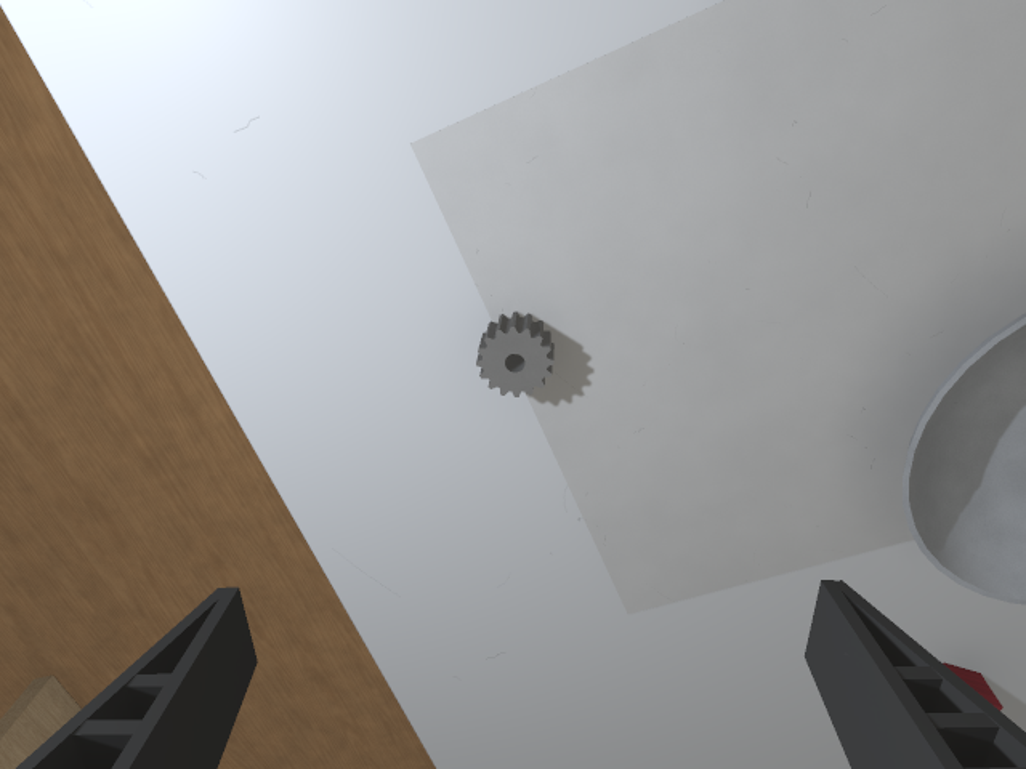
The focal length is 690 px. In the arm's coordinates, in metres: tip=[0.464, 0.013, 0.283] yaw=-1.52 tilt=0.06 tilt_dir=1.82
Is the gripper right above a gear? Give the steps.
Gear: at (513, 367)
Spot straight below the gripper: (553, 208)
Offset right in the picture ~ -0.019 m
Offset up in the picture ~ -0.074 m
Picture right, in the arm's axes = (cos(yaw), sin(yaw)) = (cos(-1.52), sin(-1.52)) = (0.051, -0.999)
Picture up, in the arm's axes = (-sin(yaw), cos(yaw)) = (0.999, 0.051)
Move = offset right * picture right + offset up * picture up = -0.019 * (0.051, -0.999) + (-0.074) * (0.999, 0.051) = (-0.075, 0.015) m
Target = tip + move = (0.464, 0.013) + (-0.075, 0.015) = (0.389, 0.028) m
Length of the move = sqrt((-0.075)**2 + 0.015**2) = 0.076 m
Lined up (within 0.02 m)? 0.076 >= 0.02, so no
